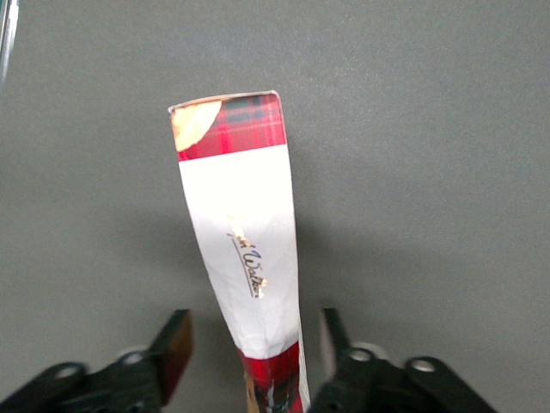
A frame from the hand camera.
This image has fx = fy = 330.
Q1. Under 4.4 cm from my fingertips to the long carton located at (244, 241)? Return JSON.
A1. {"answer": false}

